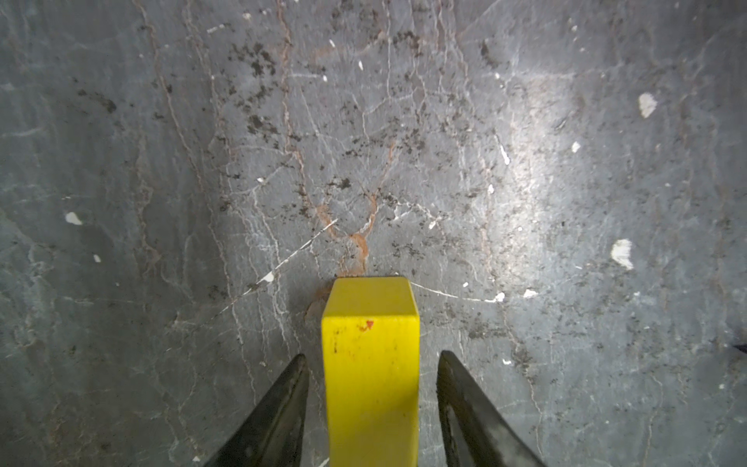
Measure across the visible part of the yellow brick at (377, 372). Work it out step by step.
True size ~ 2.8 cm
Opposite edges: (324, 372), (418, 372)
Size in the image = 418 - 324 = 94 px
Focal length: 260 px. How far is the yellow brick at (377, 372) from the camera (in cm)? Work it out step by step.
Depth = focal length * true size / size in the image = 260 * 2.8 / 94 = 7.7 cm
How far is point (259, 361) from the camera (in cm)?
11.0
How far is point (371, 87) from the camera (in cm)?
9.1
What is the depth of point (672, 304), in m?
0.107
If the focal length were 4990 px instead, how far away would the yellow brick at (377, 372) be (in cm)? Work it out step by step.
Depth = focal length * true size / size in the image = 4990 * 2.8 / 94 = 148.6 cm
